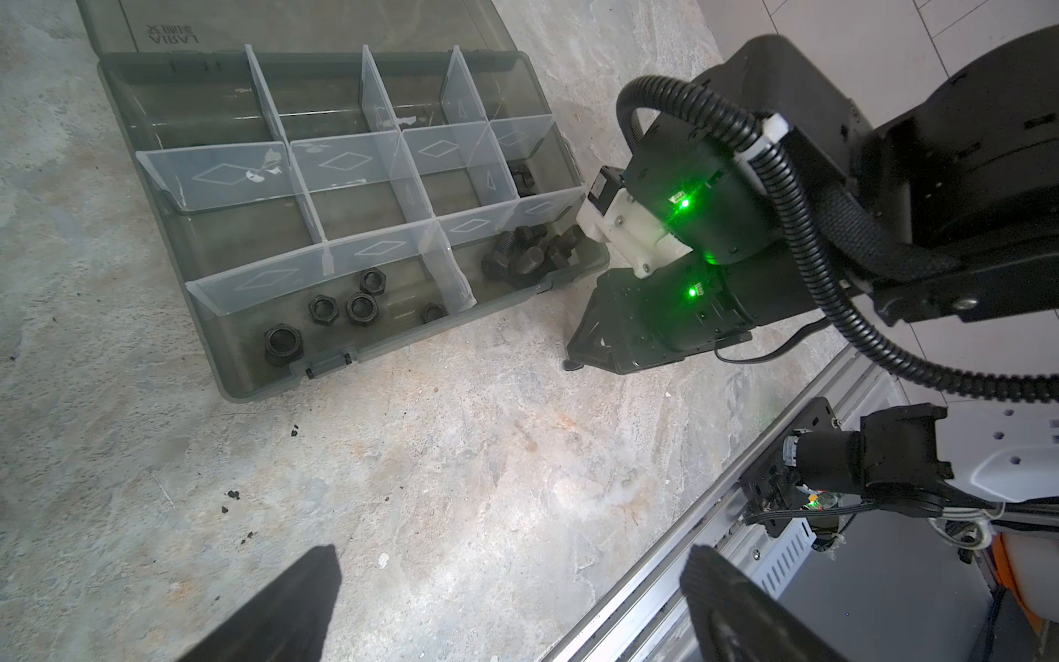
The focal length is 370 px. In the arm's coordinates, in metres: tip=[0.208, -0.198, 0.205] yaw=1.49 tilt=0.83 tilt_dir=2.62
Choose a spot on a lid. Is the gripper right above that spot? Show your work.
Lid: pixel (134, 26)
Going straight down, the gripper lands at: (401, 490)
Error right in the picture: about -0.191 m
Error up in the picture: about 0.274 m
Picture right, in the arm's axes = (cos(yaw), sin(yaw)) = (cos(1.49), sin(1.49)) = (0.081, 0.997)
Picture up, in the arm's axes = (-sin(yaw), cos(yaw)) = (-0.997, 0.081)
Move = error right * picture right + error up * picture up = -0.191 * (0.081, 0.997) + 0.274 * (-0.997, 0.081) = (-0.289, -0.168) m
Goal = tip + move = (0.208, -0.198) + (-0.289, -0.168) = (-0.081, -0.366) m
Length of the move = sqrt((-0.289)^2 + (-0.168)^2) = 0.334 m
Lined up (within 0.02 m)? 0.334 >= 0.02, so no
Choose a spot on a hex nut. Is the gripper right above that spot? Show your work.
Hex nut: pixel (281, 336)
Going straight down, the gripper lands at: (401, 490)
Error right in the picture: about -0.087 m
Error up in the picture: about 0.095 m
Picture right, in the arm's axes = (cos(yaw), sin(yaw)) = (cos(1.49), sin(1.49)) = (0.081, 0.997)
Picture up, in the arm's axes = (-sin(yaw), cos(yaw)) = (-0.997, 0.081)
Move = error right * picture right + error up * picture up = -0.087 * (0.081, 0.997) + 0.095 * (-0.997, 0.081) = (-0.102, -0.079) m
Goal = tip + move = (0.208, -0.198) + (-0.102, -0.079) = (0.106, -0.277) m
Length of the move = sqrt((-0.102)^2 + (-0.079)^2) = 0.129 m
Lined up (within 0.02 m)? 0.129 >= 0.02, so no
